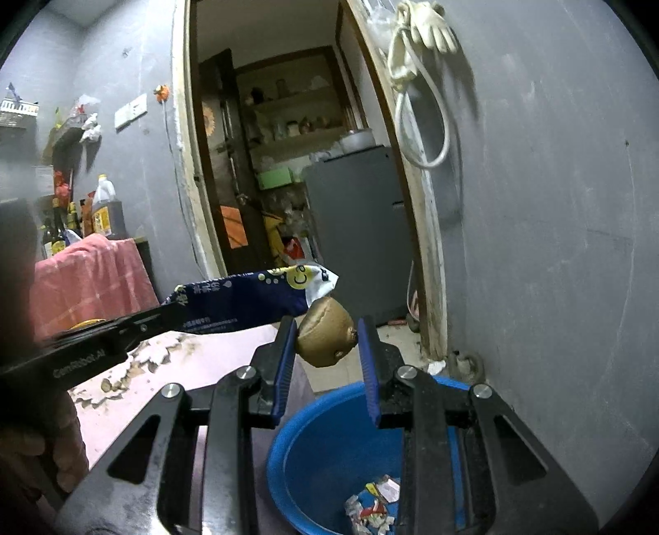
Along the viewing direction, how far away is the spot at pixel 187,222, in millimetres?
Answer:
727 mm
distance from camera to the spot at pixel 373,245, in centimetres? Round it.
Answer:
113 cm
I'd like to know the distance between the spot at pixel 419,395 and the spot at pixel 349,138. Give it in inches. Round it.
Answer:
51 in
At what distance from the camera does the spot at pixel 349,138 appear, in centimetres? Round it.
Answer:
117 cm
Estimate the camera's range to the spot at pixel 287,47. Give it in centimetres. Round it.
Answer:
157 cm
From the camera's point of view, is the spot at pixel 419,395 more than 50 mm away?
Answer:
yes
